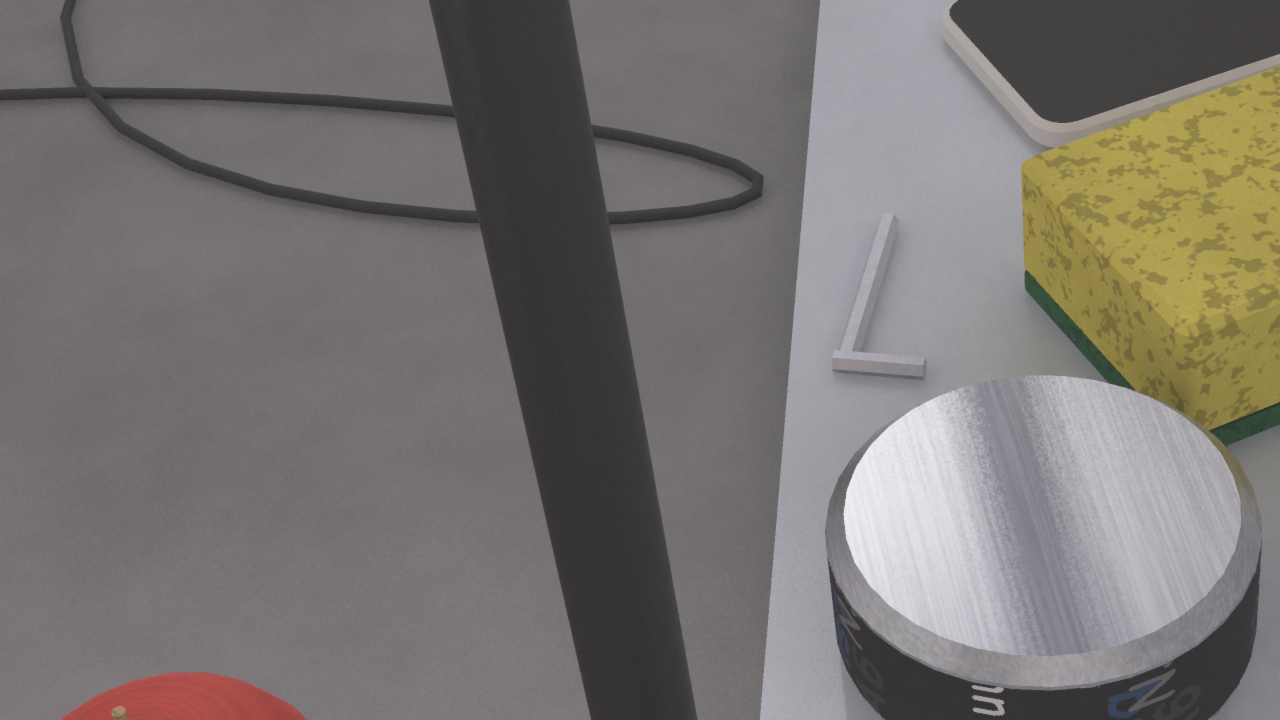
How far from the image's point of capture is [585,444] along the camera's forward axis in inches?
11.37

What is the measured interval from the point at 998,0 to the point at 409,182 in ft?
0.557

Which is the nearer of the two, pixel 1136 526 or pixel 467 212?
pixel 1136 526

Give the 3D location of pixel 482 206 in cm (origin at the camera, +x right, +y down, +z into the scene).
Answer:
(-1.8, -1.8, 26.8)

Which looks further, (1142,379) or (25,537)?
(25,537)

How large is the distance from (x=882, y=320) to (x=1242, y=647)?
0.456 ft

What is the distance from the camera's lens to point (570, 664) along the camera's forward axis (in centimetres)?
50.6

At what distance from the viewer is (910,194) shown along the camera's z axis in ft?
1.951

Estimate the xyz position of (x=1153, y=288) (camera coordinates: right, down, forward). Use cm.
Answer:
(10.9, -1.5, 49.7)

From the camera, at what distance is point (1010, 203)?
0.587 meters

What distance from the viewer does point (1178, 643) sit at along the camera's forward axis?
432 mm

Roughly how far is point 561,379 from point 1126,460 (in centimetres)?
21.3

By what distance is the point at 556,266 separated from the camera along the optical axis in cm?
27.0

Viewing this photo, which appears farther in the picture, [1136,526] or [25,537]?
[25,537]

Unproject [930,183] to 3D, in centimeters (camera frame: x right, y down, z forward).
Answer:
(7.4, -4.5, 59.7)

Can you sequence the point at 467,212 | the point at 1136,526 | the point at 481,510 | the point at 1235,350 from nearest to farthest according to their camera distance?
the point at 1136,526 → the point at 1235,350 → the point at 481,510 → the point at 467,212

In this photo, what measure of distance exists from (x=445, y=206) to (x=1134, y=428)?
0.760 feet

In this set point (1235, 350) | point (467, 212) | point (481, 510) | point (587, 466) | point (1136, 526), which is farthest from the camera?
point (467, 212)

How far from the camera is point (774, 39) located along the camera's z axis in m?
0.676

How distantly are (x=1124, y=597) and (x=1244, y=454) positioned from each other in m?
0.087

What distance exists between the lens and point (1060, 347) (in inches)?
21.43

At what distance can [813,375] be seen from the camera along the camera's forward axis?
54.8 cm
